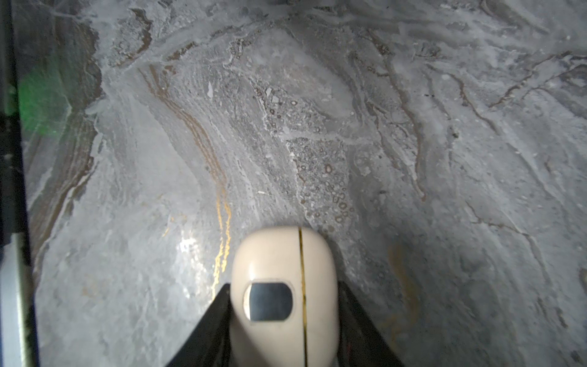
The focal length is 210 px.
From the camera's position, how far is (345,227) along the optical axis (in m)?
0.108

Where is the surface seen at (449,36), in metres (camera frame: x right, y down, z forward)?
(0.119, -0.095, 0.146)

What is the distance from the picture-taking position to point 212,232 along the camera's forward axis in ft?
0.353

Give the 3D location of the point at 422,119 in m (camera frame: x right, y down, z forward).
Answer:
(0.086, -0.034, 0.126)

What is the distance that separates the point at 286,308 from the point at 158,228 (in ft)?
0.252

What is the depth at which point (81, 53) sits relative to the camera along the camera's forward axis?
0.475ft

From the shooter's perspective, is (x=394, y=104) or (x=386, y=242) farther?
(x=394, y=104)

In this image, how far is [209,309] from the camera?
0.076 m

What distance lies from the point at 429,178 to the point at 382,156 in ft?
0.091

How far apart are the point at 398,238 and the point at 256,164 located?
0.085 m

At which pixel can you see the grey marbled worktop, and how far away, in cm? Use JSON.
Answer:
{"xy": [413, 159], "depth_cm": 11.9}

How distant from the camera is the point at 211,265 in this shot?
103 mm

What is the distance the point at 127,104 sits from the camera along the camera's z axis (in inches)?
5.18

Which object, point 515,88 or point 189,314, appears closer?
point 189,314

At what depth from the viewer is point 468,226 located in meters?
0.108

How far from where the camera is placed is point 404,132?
0.124 metres

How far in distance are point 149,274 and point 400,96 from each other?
0.172 m

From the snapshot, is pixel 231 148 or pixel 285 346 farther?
pixel 231 148
